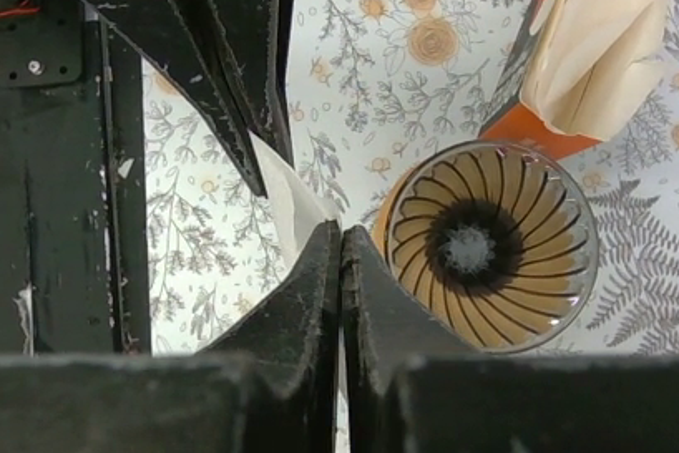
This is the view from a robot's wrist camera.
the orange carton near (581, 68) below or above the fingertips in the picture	above
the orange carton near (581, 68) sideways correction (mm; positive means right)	146
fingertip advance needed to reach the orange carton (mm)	211
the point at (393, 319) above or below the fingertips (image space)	below
